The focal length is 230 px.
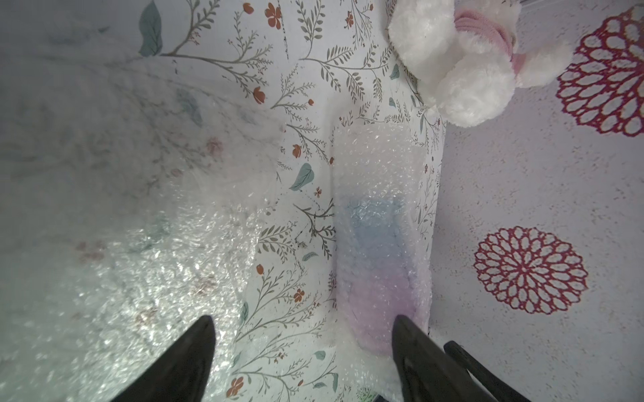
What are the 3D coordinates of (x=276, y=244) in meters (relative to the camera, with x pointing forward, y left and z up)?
(0.199, 0.027, -0.037)

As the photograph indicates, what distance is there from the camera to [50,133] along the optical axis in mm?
102

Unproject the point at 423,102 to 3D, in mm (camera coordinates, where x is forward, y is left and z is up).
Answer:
(364, -190, 148)

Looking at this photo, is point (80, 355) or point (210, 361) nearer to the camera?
point (210, 361)

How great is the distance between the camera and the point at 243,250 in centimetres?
17.7

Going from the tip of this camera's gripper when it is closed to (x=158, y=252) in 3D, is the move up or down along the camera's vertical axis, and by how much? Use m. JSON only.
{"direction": "up", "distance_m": 0.020}

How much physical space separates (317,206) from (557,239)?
0.546m

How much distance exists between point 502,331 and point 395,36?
62.7 cm

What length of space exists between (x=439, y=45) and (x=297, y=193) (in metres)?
0.229

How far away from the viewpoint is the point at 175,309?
0.480 ft

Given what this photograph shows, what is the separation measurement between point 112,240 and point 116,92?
0.239 feet

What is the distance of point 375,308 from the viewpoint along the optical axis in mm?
235

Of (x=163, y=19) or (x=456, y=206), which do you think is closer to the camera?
(x=163, y=19)

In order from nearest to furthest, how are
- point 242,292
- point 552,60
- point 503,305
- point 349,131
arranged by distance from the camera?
1. point 242,292
2. point 349,131
3. point 552,60
4. point 503,305

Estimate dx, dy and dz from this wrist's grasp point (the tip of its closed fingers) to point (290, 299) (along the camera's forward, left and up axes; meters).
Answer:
(0.125, 0.015, -0.041)

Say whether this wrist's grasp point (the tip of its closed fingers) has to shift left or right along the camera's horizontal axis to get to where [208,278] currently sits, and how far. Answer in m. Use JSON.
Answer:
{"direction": "left", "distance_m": 0.069}

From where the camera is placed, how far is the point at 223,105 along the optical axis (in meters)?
0.154

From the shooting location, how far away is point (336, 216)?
0.833 ft

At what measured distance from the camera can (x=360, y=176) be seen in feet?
0.816

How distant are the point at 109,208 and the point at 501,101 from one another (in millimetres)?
350

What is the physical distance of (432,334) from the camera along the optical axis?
0.612 m

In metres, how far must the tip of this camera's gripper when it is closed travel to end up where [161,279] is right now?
0.099

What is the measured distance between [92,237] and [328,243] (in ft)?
0.630

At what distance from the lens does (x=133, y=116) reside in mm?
122

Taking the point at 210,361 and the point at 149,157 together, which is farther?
the point at 149,157

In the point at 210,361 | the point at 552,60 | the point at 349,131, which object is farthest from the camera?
the point at 552,60

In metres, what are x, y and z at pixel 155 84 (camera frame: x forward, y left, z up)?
(0.127, 0.085, 0.061)
